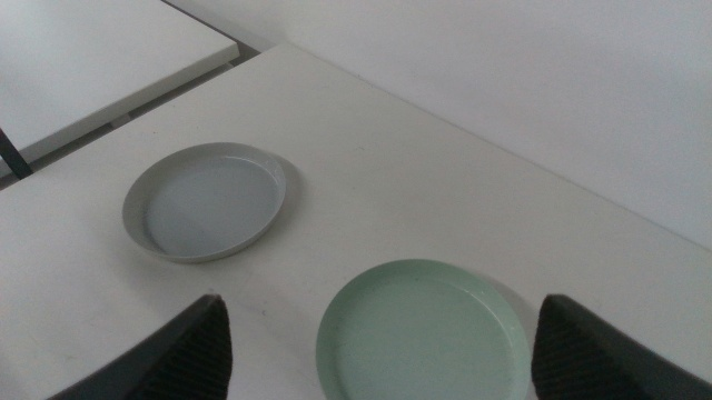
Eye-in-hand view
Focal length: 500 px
(1) depth of the surface at (52, 346)
(Unit: centimeters) Round it.
Solution: approximately 49 cm
(2) Tell me the distance from the viewpoint to the surface at (374, 228). (Unit: centimeters) Round it.
Solution: approximately 58 cm
(3) Would you say the surface at (373, 169) lies more than 40 cm from where the camera is? Reply YES or NO.
Solution: YES
(4) What's the range from the camera to the surface at (43, 183), in centimeters? Round it.
Solution: approximately 64 cm
(5) What distance is the surface at (25, 337) from the camera at, in centimeters? Round it.
Solution: approximately 50 cm
(6) Can you tell how far the surface at (26, 58) is from the camera, in centimeters? Round it.
Solution: approximately 85 cm
(7) How far back from the lens is the surface at (195, 96), in centimeters? Round it.
Solution: approximately 76 cm
